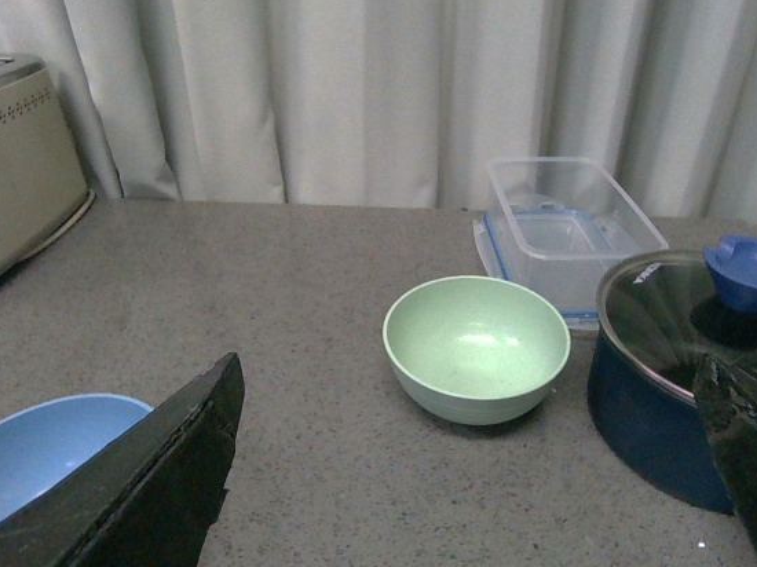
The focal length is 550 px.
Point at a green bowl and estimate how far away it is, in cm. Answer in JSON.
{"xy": [476, 347], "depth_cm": 44.9}
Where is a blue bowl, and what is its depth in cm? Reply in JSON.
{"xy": [41, 450], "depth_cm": 34.1}
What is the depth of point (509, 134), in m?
0.65
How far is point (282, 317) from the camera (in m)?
0.50
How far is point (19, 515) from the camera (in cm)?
6.4
